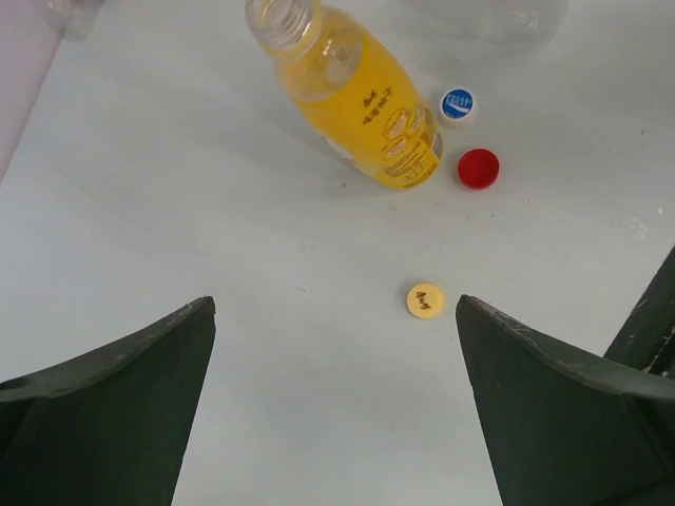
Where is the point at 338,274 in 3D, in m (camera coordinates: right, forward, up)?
(-0.003, 0.377, -0.017)

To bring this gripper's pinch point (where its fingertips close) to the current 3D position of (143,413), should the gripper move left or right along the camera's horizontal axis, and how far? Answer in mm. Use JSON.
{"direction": "left", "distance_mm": 44}

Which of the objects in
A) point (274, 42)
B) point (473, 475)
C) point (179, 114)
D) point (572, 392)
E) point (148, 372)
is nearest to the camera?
point (572, 392)

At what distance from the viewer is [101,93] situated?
49.7 centimetres

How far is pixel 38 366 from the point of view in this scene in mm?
506

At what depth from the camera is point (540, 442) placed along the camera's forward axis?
8.9 cm

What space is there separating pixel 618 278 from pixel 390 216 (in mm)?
181

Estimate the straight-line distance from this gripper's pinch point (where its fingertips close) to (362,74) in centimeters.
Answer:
12.1

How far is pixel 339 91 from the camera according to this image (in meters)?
0.204

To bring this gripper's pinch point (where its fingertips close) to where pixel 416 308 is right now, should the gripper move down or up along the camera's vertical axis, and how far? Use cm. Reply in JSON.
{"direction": "down", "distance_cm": 2.6}

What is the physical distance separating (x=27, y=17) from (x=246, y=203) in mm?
375

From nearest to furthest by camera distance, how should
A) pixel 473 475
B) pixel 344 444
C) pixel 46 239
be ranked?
pixel 473 475 < pixel 344 444 < pixel 46 239

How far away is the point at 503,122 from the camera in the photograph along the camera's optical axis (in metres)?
0.336

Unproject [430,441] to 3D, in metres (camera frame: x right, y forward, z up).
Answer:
(0.074, 0.340, -0.154)

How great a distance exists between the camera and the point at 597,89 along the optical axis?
1.031ft

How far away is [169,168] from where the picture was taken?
17.86 inches

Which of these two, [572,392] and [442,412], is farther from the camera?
[442,412]

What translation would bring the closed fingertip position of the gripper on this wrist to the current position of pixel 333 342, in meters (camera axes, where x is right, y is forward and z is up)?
(-0.005, 0.225, -0.060)

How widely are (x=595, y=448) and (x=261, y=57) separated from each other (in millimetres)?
442

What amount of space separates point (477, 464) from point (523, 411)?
0.273 metres

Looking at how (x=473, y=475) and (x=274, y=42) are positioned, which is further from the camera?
(x=473, y=475)

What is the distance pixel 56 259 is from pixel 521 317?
1.739ft

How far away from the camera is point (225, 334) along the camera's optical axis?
1.361 feet

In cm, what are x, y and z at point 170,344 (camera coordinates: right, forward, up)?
(-4.6, 11.0, -2.4)

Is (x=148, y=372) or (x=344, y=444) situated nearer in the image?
(x=148, y=372)

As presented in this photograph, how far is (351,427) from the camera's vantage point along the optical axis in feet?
1.195

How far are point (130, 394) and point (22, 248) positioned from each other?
1.881 feet
